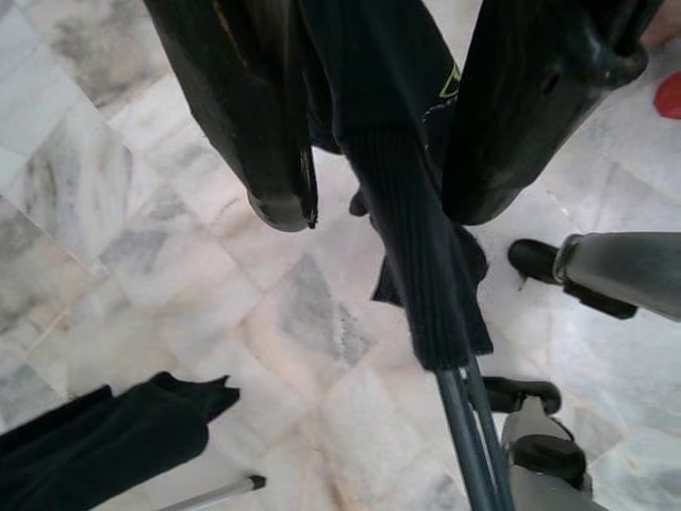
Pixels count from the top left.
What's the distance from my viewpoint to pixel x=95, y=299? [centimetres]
101.5cm
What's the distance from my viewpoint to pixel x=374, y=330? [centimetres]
90.3cm
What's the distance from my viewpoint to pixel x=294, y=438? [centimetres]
93.4cm
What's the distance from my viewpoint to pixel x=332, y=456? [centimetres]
91.9cm
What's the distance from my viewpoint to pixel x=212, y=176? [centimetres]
94.4cm
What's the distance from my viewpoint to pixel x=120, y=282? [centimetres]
100.0cm
